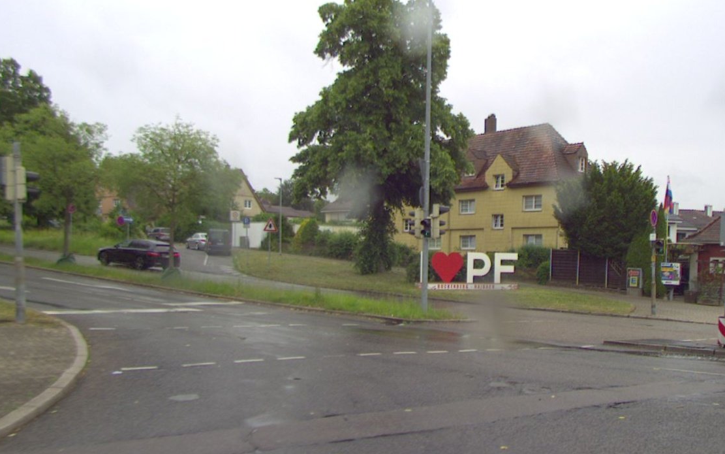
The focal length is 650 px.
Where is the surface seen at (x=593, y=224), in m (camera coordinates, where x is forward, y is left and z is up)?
(32.84, -11.93, 0.13)

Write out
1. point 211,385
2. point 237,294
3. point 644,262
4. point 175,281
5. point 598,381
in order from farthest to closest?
point 644,262, point 175,281, point 237,294, point 598,381, point 211,385

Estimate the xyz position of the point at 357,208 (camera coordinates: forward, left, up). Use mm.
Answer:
(36729, 259, 953)

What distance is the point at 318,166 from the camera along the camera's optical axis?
1378 inches

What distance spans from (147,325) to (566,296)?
63.1 feet

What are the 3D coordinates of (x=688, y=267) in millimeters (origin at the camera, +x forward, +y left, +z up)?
(37760, -19590, -2320)

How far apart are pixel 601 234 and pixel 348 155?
13.9 meters

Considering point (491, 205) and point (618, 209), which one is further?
point (491, 205)

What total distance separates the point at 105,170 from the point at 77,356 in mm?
17033

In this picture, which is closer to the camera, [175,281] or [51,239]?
[175,281]

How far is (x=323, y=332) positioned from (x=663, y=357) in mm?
7015

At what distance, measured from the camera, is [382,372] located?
935cm

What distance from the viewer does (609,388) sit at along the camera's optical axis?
860 cm

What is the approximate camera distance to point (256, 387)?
8114 mm

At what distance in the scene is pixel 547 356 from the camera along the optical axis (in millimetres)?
11814

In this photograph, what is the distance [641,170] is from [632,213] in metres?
2.10

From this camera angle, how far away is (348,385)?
8364 mm

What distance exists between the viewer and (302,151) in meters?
37.1

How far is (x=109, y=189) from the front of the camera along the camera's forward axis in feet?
98.7

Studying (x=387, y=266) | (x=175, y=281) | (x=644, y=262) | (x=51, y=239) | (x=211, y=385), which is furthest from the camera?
(x=51, y=239)

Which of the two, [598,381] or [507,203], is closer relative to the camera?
[598,381]

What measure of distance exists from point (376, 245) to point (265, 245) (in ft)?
86.5

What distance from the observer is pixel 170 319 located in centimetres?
1501
